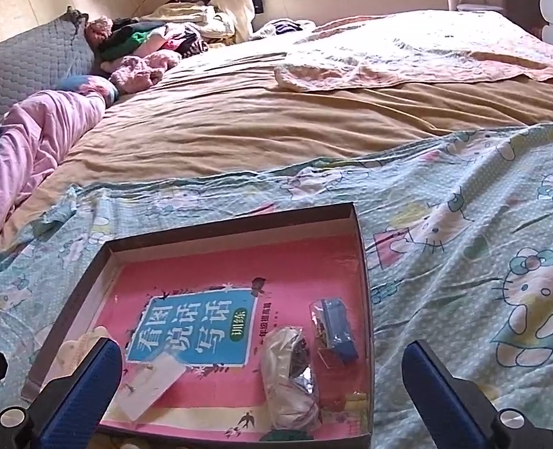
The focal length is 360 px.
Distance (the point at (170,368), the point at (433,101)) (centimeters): 56.1
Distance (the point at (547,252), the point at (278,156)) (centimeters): 39.8
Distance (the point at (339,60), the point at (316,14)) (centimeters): 190.7
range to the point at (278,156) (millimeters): 542
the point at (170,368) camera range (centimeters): 26.4
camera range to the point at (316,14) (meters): 2.375
